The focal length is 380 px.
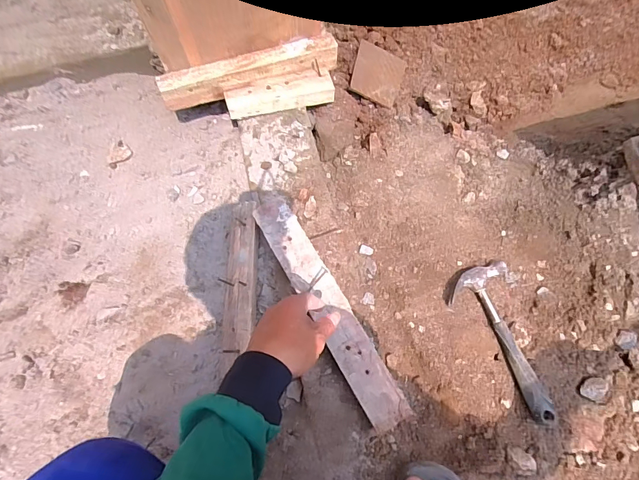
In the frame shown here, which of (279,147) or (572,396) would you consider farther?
(279,147)

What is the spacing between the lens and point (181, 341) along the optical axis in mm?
632

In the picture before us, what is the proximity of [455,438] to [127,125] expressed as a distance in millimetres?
854

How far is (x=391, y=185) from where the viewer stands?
0.723 metres

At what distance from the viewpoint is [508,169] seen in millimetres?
724

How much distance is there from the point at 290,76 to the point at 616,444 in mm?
811

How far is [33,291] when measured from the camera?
0.679m

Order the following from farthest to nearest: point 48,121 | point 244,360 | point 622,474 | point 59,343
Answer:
point 48,121
point 59,343
point 622,474
point 244,360

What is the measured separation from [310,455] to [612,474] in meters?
0.432

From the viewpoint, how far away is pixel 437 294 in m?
0.629

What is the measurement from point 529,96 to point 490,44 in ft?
0.513

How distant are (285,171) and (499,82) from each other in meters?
0.540

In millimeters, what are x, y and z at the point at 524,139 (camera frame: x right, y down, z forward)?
(421, -206, 762)

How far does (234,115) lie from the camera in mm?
718

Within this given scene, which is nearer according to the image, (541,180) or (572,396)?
(572,396)

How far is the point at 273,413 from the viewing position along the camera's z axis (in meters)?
0.336

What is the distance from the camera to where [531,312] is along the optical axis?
0.607 metres

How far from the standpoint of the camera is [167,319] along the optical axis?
0.645 m

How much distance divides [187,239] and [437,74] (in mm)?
651

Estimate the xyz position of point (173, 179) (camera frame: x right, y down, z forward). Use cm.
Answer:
(-29.1, -12.1, 76.6)

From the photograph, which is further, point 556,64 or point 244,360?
point 556,64

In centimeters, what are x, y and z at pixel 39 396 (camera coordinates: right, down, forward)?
(-42.5, 23.9, 59.1)

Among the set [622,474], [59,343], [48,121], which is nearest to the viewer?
[622,474]
